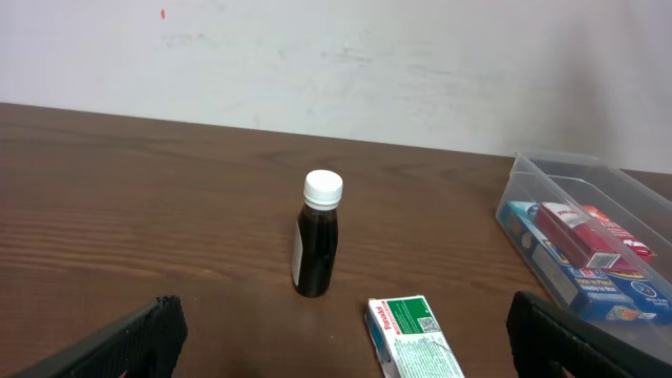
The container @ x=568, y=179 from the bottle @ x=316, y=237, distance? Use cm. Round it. 36 centimetres
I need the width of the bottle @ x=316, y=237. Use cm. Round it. 3 centimetres
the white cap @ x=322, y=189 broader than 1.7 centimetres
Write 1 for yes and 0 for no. 1
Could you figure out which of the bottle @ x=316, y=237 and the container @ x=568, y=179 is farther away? the container
